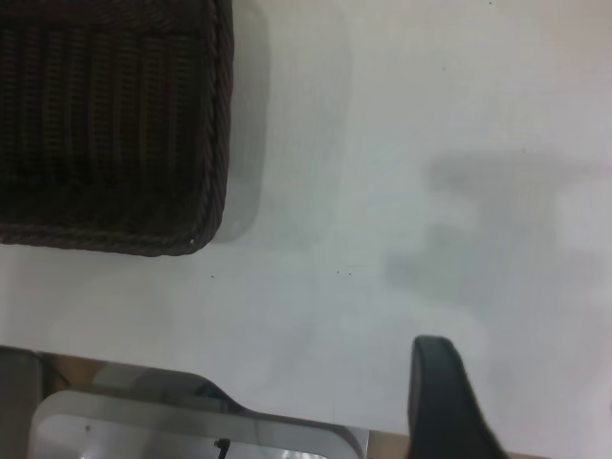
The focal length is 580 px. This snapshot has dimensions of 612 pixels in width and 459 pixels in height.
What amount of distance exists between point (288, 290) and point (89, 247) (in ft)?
0.528

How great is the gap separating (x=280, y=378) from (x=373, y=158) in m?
0.197

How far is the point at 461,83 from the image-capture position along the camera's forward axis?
17.66 inches

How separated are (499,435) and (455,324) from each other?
0.094m

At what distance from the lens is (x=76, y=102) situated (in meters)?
0.483

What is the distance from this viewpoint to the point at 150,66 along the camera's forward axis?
472mm

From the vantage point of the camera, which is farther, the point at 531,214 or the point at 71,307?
the point at 71,307

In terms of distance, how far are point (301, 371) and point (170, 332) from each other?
117 millimetres

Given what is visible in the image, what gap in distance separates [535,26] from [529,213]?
0.140 metres

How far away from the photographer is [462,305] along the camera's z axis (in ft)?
1.508

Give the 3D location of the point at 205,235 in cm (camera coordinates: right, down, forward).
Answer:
(-6.4, 0.1, 39.2)

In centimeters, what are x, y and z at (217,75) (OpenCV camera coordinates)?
(-5.4, -10.3, 37.8)

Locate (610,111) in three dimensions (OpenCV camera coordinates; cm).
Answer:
(22.9, -9.1, 43.3)

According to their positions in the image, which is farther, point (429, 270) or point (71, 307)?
point (71, 307)

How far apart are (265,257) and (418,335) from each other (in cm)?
13.9

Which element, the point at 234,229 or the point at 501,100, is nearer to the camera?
the point at 501,100

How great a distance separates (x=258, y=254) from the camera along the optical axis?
0.483 meters

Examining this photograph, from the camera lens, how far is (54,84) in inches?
19.07

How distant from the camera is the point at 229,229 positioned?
48.5cm

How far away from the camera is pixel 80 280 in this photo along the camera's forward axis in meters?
0.509

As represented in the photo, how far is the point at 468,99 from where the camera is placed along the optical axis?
44.9 cm
